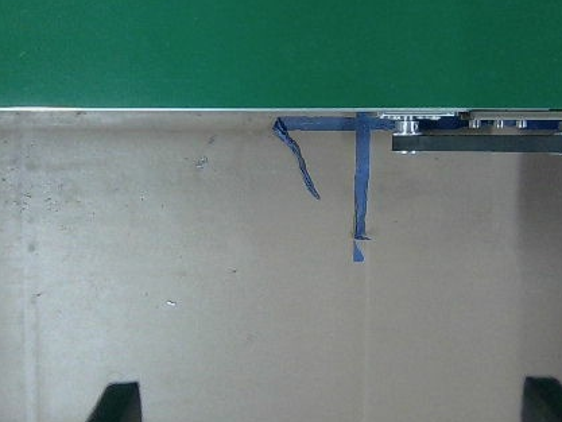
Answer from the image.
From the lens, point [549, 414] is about one hundred thirty-three millimetres away.
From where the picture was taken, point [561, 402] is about one hundred thirty-three millimetres away.
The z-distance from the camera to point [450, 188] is four hundred fifty-seven millimetres.
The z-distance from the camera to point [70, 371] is four hundred eighty millimetres.
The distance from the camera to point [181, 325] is four hundred seventy-four millimetres.
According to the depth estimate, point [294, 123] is four hundred fifty-three millimetres from the camera.
